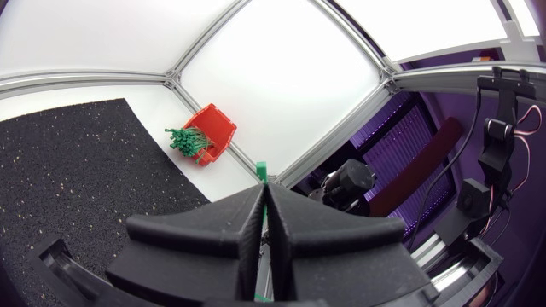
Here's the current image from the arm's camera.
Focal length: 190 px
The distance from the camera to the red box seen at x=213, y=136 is 0.756 meters.
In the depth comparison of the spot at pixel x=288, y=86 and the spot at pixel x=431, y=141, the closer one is the spot at pixel x=288, y=86.
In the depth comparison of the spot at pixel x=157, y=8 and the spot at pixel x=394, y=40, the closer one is the spot at pixel x=157, y=8.
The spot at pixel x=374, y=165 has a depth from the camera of 2.467 meters.
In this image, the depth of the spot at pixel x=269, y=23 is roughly 0.737 meters.
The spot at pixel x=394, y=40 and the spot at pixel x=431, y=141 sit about 2.198 meters from each other.
